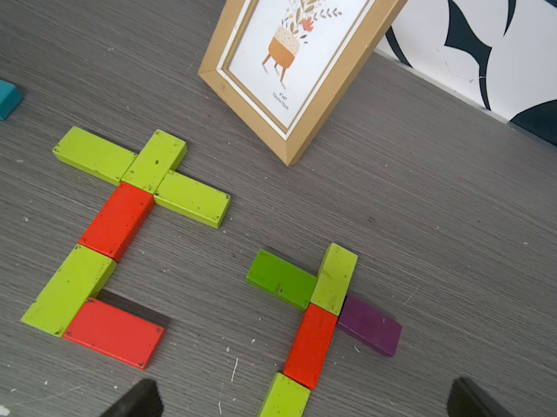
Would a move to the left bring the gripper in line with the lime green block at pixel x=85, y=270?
yes
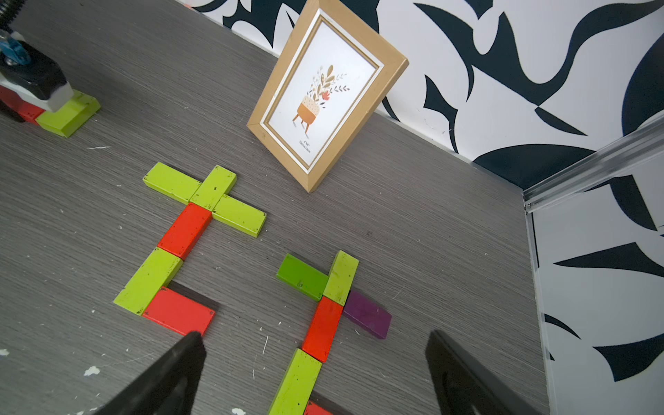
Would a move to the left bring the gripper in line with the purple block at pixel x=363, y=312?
no
